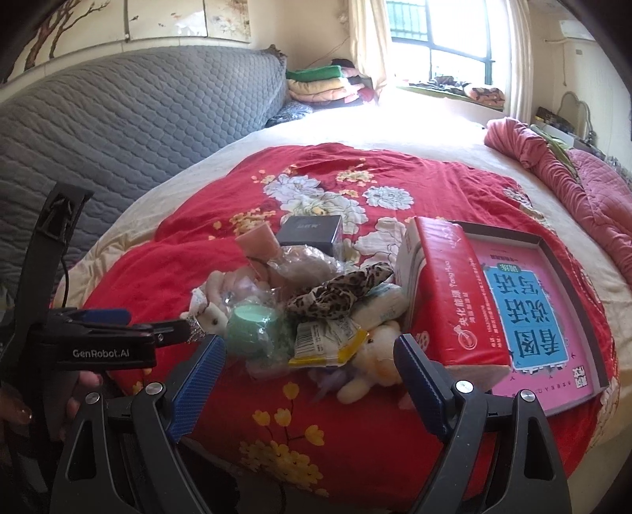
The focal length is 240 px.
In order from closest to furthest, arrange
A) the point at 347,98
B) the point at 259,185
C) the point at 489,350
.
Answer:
1. the point at 489,350
2. the point at 259,185
3. the point at 347,98

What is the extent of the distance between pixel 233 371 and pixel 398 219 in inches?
13.63

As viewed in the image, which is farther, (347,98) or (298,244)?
(347,98)

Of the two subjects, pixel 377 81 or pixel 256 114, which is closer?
pixel 256 114

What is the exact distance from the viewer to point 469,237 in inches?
13.26

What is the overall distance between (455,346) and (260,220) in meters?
0.38

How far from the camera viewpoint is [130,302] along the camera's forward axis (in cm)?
29.7

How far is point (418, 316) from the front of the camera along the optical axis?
0.18m

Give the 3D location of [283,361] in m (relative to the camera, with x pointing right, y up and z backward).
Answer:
(-0.026, -0.083, -0.213)

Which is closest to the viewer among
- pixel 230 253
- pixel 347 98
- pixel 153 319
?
pixel 153 319

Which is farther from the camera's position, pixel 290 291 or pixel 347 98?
pixel 347 98

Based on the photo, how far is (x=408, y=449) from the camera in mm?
157

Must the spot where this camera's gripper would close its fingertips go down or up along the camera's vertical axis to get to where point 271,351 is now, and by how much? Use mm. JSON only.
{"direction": "down", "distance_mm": 37}

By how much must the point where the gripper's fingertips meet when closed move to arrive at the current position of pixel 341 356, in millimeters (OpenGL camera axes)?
(24, -34, -62)

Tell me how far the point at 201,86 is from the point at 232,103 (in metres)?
0.24

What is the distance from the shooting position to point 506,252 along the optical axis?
31.3cm

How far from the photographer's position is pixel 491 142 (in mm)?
828

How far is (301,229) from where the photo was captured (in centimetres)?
29.8

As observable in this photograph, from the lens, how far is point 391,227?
0.37 metres

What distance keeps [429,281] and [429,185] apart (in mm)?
431

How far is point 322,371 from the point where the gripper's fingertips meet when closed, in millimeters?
87

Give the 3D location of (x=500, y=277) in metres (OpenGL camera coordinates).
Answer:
(0.277, -0.010, -0.278)

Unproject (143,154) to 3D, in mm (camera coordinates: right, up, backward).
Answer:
(-538, 375, -581)

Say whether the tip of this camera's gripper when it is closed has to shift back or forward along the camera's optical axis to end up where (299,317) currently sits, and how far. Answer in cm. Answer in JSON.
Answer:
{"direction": "forward", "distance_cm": 9.5}

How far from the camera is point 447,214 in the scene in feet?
1.35

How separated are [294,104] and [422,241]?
1.74m

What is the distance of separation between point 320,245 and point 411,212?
24.5 centimetres
